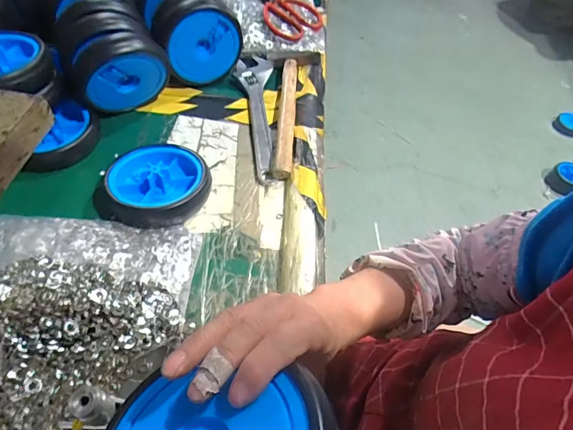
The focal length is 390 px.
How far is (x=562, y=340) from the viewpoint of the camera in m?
0.23

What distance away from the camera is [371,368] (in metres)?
0.45

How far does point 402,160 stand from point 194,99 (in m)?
1.13

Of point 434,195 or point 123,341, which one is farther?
point 434,195

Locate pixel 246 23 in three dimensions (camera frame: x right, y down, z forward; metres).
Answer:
(-0.075, -0.357, 0.718)

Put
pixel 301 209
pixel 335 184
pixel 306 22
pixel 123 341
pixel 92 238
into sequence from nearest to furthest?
pixel 123 341 → pixel 92 238 → pixel 301 209 → pixel 306 22 → pixel 335 184

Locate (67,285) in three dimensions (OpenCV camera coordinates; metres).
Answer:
(-0.233, 0.075, 0.411)

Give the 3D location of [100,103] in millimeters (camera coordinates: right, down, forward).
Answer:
(-274, -164, 569)

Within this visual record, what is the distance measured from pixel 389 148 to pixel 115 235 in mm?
1356

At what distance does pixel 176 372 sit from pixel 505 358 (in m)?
0.22

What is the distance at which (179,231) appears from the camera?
0.48m

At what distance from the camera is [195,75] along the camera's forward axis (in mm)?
639

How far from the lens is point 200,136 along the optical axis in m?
0.60

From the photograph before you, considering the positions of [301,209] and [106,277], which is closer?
[106,277]

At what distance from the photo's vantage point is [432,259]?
36.7 centimetres

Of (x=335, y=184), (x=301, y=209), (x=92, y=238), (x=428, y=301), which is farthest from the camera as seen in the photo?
(x=335, y=184)

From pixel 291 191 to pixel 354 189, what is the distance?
992mm

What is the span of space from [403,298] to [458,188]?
51.68 inches

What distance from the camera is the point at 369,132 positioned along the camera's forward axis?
170.6cm

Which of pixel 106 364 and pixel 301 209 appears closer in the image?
pixel 106 364

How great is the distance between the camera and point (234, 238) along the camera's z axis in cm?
50.1

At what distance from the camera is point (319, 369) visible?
288mm

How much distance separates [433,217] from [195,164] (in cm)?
121.4
